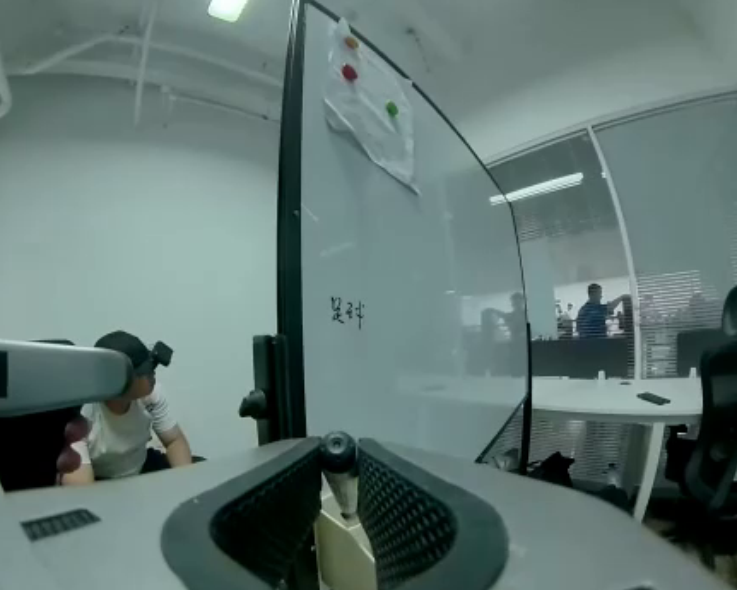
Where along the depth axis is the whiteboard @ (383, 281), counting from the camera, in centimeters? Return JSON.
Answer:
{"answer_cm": 29.5}
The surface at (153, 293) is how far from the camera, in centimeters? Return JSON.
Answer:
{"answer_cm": 147.3}
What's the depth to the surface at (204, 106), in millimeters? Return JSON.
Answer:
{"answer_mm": 1865}
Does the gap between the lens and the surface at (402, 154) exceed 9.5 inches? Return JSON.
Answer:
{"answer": true}
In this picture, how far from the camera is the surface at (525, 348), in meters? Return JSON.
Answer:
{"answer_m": 0.949}
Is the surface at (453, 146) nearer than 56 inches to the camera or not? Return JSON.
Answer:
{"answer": true}
